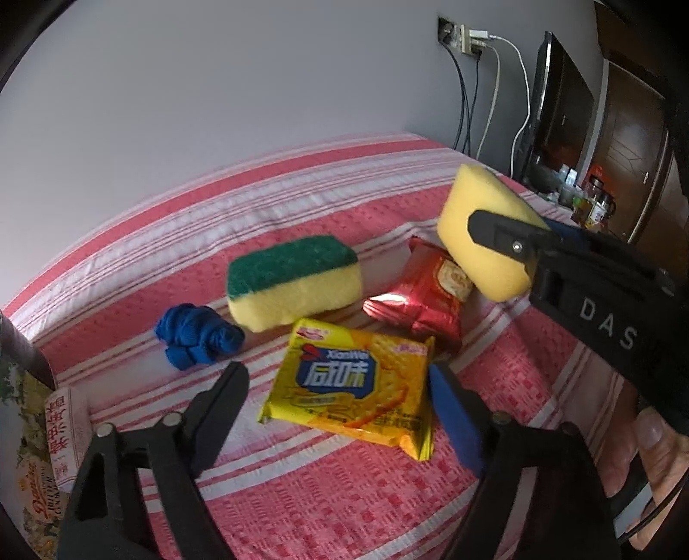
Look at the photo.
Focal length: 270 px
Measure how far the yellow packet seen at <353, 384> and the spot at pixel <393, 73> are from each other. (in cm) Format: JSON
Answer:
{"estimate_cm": 49.2}
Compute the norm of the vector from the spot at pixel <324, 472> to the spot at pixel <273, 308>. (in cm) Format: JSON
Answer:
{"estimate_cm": 8.0}
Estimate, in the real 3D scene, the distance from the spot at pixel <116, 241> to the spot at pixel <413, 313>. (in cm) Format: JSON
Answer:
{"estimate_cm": 31.9}
